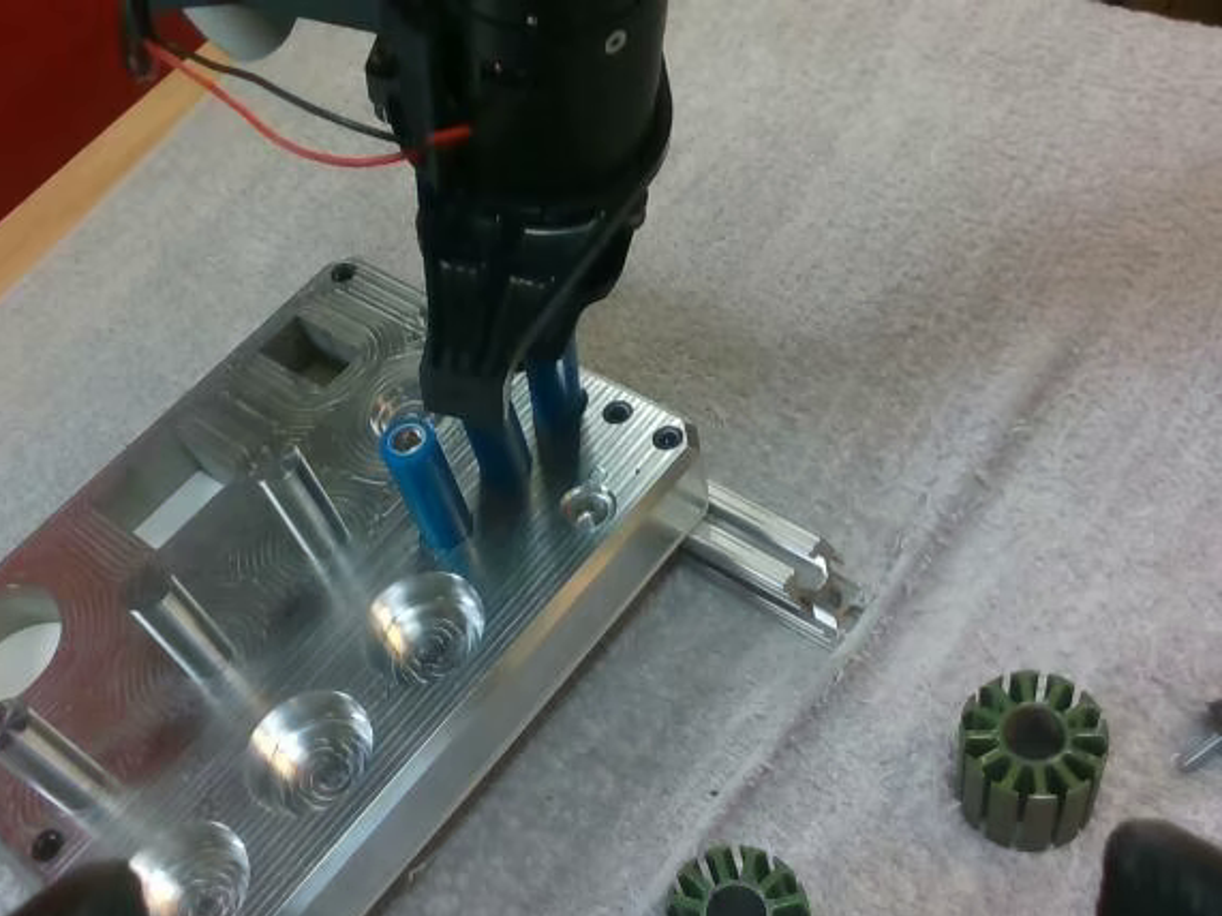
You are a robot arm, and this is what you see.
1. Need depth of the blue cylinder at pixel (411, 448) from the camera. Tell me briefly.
Measured from the camera, the blue cylinder at pixel (411, 448) is 39.2 cm away.
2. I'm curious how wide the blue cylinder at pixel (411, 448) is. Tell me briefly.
Edge to edge, the blue cylinder at pixel (411, 448) spans 1.6 cm.
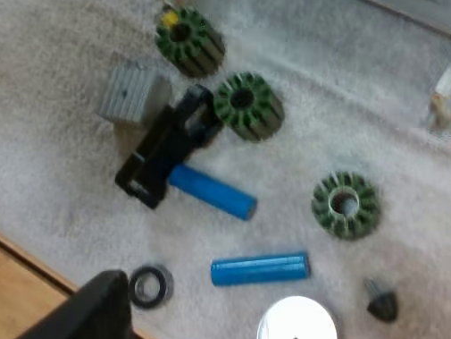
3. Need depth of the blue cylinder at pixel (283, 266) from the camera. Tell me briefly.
Measured from the camera, the blue cylinder at pixel (283, 266) is 34.7 cm away.
